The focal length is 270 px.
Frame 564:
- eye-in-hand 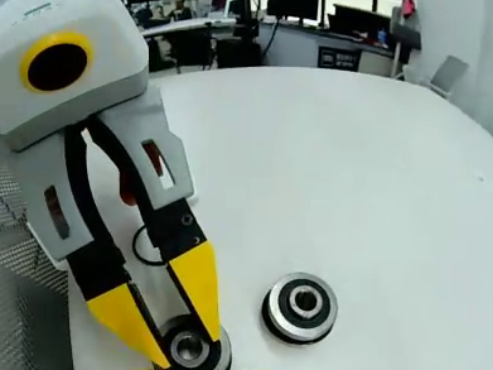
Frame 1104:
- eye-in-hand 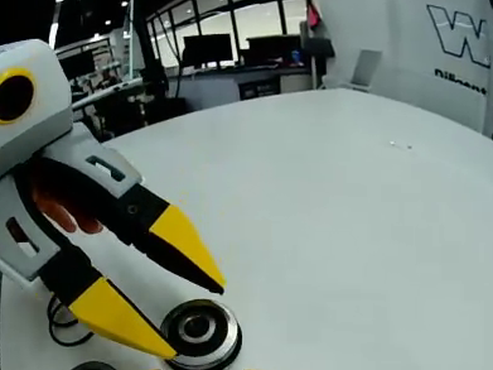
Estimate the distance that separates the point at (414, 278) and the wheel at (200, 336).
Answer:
15.6 cm
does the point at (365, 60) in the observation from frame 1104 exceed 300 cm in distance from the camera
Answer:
no
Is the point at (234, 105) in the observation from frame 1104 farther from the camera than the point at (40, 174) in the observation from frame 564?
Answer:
yes
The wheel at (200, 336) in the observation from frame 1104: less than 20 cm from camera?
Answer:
yes
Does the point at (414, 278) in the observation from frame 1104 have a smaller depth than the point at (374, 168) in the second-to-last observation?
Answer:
yes
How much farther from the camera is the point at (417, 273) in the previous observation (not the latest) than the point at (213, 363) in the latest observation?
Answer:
7.3 cm
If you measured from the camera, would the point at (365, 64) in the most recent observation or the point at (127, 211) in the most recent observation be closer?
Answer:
the point at (127, 211) in the most recent observation
